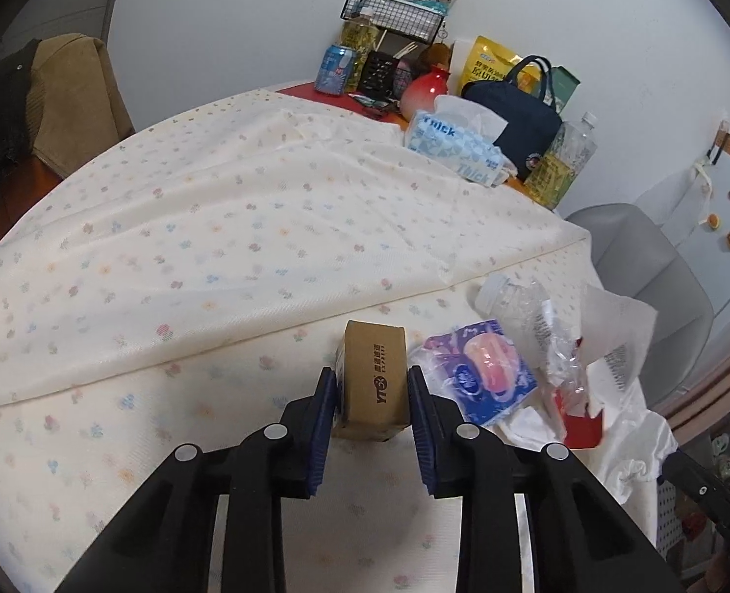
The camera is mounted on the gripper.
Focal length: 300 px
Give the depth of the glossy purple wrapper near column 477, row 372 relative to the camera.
15.3 centimeters
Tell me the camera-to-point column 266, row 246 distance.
18.6 centimeters
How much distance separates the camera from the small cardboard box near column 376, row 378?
11.4 centimeters
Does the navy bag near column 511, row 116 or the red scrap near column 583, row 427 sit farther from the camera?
the navy bag
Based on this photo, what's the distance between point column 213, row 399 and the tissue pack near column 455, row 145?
39.8 centimeters
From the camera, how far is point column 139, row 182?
18.5 centimeters
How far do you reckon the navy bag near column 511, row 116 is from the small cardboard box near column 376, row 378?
62.3 centimeters
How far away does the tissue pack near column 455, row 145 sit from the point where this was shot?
36.0 centimeters
